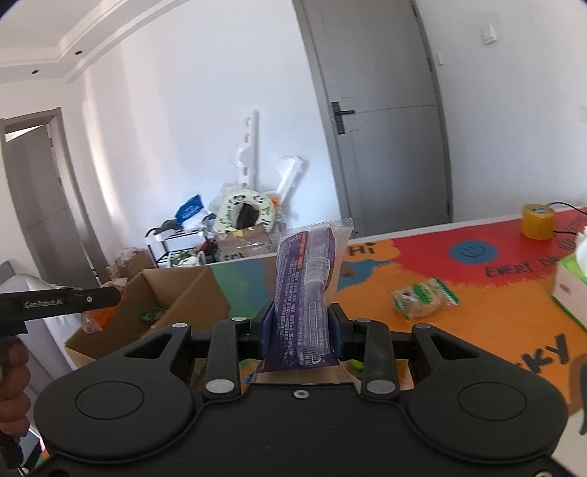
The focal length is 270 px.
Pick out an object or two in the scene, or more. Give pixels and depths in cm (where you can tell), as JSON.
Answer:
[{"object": "yellow tape roll", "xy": [538, 221]}, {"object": "purple snack packet", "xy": [306, 289], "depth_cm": 13.2}, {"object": "green-labelled snack", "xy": [423, 296], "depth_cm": 33.4}, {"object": "green tissue box", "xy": [572, 286]}, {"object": "colourful mat", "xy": [476, 312], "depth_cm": 30.2}, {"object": "cardboard box", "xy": [166, 293], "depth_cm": 41.3}]

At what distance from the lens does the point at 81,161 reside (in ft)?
6.628

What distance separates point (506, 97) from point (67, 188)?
3.447m

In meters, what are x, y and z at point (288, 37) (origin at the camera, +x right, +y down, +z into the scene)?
(-0.089, -1.438, 1.548)

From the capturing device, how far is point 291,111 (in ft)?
5.834

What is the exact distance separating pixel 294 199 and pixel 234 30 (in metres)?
1.412

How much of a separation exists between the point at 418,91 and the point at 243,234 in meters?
1.591

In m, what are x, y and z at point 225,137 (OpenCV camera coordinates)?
(-0.569, -0.784, 1.904)

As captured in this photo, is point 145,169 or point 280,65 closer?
point 280,65

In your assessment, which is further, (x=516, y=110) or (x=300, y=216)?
(x=300, y=216)

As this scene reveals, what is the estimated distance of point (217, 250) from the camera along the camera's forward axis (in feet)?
7.041

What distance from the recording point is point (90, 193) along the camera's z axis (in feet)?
7.072

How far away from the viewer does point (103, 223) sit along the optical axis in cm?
232.0

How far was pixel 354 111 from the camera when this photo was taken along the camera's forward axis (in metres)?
1.729

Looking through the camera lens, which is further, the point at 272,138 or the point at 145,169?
the point at 145,169

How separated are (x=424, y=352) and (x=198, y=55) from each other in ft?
7.562

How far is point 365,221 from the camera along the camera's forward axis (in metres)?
2.053

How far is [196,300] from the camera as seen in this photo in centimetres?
32.8
